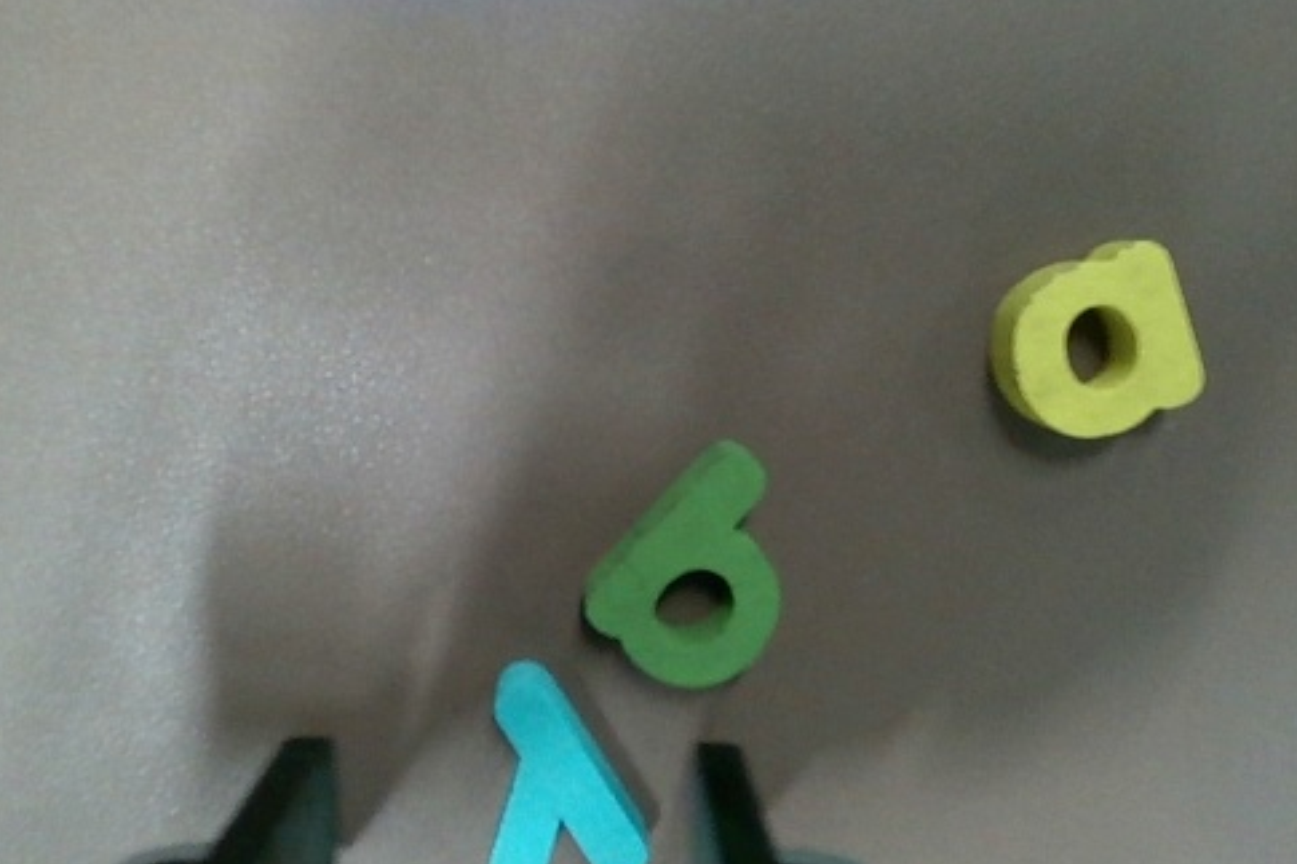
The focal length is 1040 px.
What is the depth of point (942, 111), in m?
0.14
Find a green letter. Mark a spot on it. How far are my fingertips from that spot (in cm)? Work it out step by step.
Where the fingertips would meet: pixel (518, 795), depth ≈ 16.4 cm
Green letter: pixel (691, 571), depth ≈ 15.2 cm
Ahead = object depth - fingertip depth = 15.2 - 16.4 = -1.2 cm
Right of the fingertips ≈ 2.6 cm
Down from the fingertips ≈ -3.7 cm
Straight-line distance = √(ahead² + right² + down²) = √((-1.2)² + 2.6² + (-3.7)²) = 4.7 cm
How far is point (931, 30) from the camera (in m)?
0.14
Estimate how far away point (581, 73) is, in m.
0.14
